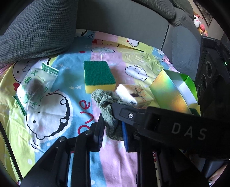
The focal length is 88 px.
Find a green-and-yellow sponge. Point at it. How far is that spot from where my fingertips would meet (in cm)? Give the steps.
Where the fingertips would meet: pixel (114, 116), depth ≈ 13.1 cm
Green-and-yellow sponge: pixel (99, 74), depth ≈ 18.4 cm
Ahead = object depth - fingertip depth = 18.4 - 13.1 = 5.3 cm
Right of the fingertips ≈ -3.3 cm
Down from the fingertips ≈ -7.5 cm
Straight-line distance = √(ahead² + right² + down²) = √(5.3² + (-3.3)² + (-7.5)²) = 9.8 cm
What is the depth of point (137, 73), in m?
0.274
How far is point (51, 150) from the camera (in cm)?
4.9
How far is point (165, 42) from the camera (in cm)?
49.9
